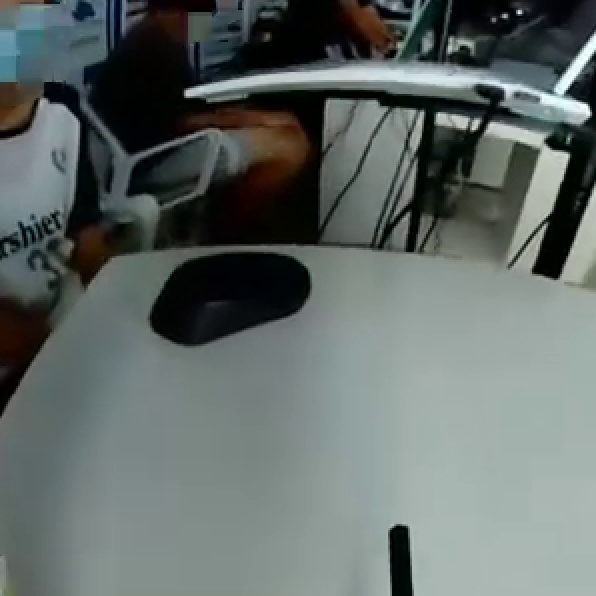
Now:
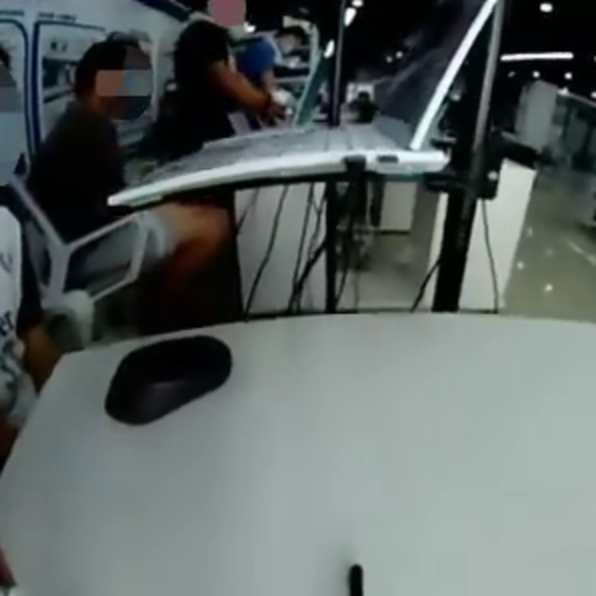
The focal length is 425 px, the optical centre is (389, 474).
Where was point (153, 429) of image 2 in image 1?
[203, 350]
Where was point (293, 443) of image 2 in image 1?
[370, 395]
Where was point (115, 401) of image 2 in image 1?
[161, 314]
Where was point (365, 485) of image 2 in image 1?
[450, 463]
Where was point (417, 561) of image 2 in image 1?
[499, 569]
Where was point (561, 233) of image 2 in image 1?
out of view
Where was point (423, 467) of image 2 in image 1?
[519, 453]
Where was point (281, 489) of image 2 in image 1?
[349, 450]
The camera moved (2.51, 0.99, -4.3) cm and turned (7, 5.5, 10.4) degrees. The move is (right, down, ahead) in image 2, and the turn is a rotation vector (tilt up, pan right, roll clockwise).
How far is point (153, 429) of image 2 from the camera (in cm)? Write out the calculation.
Same point in image 1: (203, 350)
Lens distortion: too large to triangulate
Depth ≈ 26.0 cm
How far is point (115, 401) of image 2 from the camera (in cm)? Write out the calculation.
Same point in image 1: (161, 314)
Lens distortion: too large to triangulate
Depth ≈ 25.1 cm
